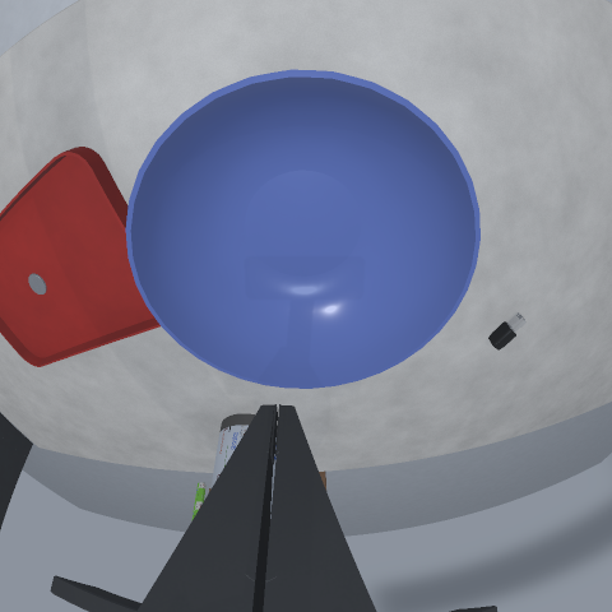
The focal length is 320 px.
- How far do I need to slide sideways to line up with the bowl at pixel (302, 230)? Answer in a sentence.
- For the fingers to line up with the bowl, the hand should shift 7 millimeters right.
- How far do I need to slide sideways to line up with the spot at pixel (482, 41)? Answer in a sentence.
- For the fingers to line up with the spot at pixel (482, 41), the hand should shift 113 millimeters right.
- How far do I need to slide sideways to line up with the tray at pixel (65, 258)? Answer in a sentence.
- For the fingers to line up with the tray, the hand should shift 183 millimeters left.
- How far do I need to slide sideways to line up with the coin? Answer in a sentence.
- For the fingers to line up with the coin, the hand should shift 231 millimeters left.
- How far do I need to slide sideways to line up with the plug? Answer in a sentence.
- For the fingers to line up with the plug, the hand should shift 187 millimeters right.
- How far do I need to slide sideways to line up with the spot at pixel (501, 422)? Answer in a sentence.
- For the fingers to line up with the spot at pixel (501, 422), the hand should shift 287 millimeters right.
